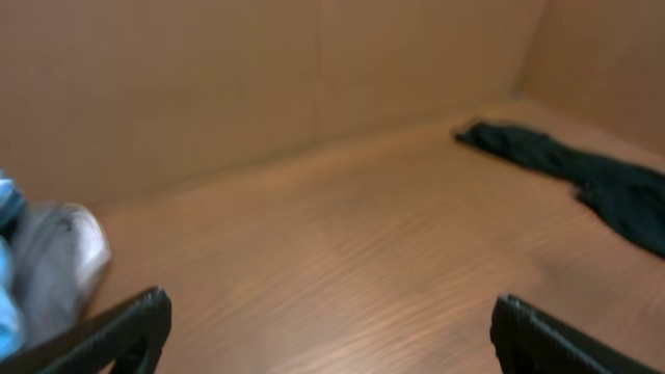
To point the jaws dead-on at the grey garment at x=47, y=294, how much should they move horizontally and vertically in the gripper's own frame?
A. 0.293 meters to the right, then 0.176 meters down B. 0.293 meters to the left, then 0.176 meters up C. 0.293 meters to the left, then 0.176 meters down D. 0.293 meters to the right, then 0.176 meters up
C
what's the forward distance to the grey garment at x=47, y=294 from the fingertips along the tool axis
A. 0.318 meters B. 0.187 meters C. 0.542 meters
B
